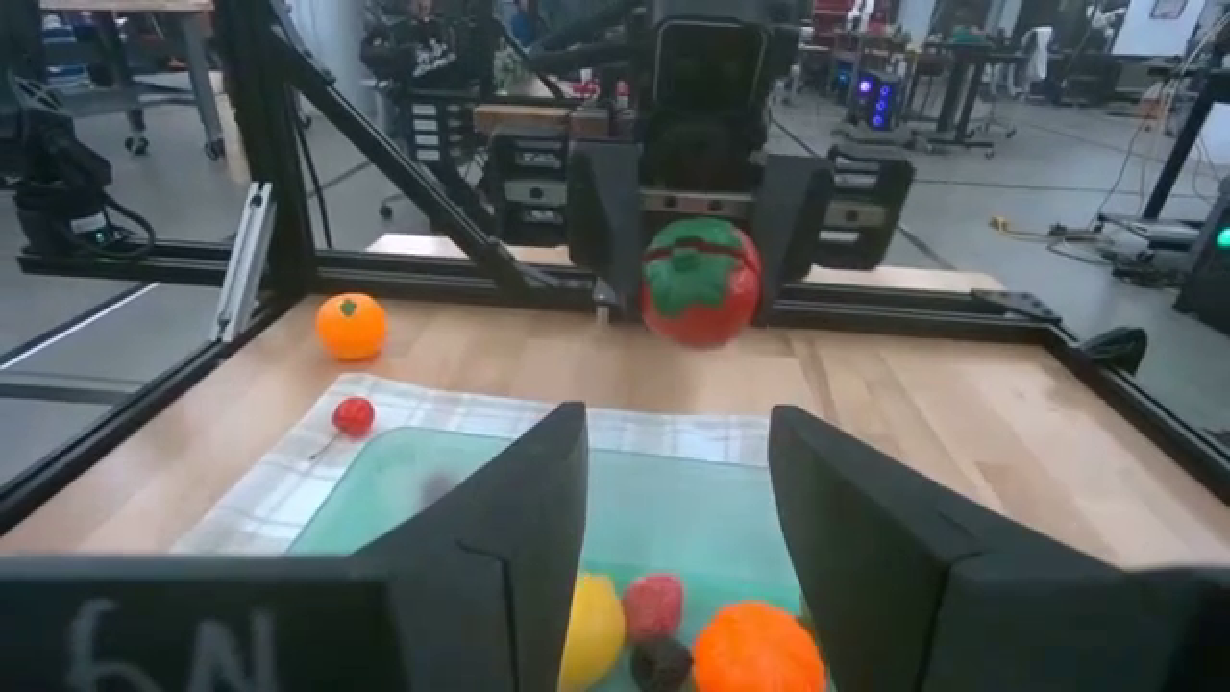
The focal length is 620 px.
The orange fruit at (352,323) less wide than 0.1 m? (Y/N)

Y

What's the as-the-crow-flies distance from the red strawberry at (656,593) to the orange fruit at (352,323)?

0.324 m

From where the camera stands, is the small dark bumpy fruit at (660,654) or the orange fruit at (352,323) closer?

The small dark bumpy fruit

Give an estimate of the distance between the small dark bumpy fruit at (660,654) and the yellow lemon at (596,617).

0.031 m

